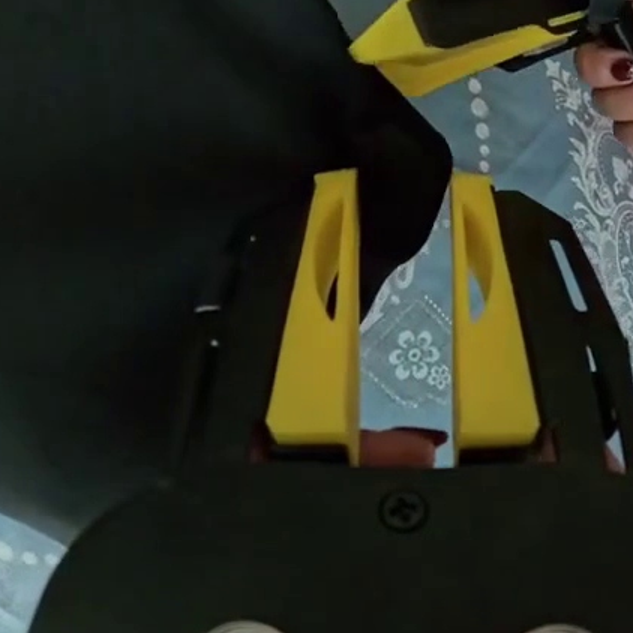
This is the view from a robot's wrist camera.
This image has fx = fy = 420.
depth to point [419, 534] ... 5.4 centimetres
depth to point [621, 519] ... 4.8 centimetres
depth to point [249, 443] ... 7.4 centimetres
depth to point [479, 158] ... 38.7 centimetres
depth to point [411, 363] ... 35.2 centimetres
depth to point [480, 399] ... 7.1 centimetres
